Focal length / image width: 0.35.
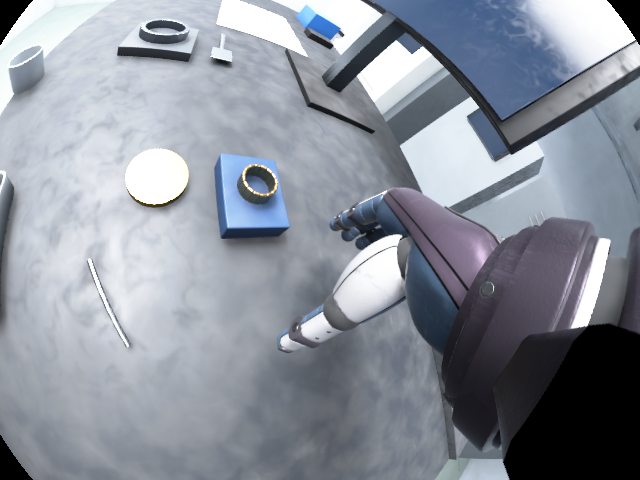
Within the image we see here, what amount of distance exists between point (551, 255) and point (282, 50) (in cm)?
71.8

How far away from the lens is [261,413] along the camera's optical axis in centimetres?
16.6

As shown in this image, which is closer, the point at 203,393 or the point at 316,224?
the point at 203,393

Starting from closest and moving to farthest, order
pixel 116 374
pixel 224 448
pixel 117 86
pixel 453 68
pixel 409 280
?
pixel 409 280 < pixel 116 374 < pixel 224 448 < pixel 117 86 < pixel 453 68

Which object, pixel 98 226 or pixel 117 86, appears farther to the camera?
pixel 117 86

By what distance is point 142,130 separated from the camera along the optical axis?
0.19 meters

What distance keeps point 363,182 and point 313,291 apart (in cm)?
25.1

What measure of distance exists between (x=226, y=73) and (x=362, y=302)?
43.6 cm

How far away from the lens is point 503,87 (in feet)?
0.63

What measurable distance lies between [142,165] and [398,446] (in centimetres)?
50.9

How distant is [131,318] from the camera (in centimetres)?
13.3

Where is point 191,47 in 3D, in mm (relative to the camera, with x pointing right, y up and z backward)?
(-228, 342, -249)

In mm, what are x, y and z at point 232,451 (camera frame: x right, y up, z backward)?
(-81, -195, -131)

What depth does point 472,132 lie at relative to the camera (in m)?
1.31

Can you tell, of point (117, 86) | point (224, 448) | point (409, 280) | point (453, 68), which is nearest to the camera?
point (409, 280)

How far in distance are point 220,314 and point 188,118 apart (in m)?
0.25

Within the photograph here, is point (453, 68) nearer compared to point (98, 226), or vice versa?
point (98, 226)

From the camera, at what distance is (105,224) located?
0.14 meters

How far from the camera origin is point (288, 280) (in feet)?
0.80

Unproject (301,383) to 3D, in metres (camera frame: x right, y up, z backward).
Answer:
(-0.019, -0.151, -0.204)

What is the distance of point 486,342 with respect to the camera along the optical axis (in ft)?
0.10

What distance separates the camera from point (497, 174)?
1.21 m

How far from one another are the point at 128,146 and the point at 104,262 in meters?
0.13
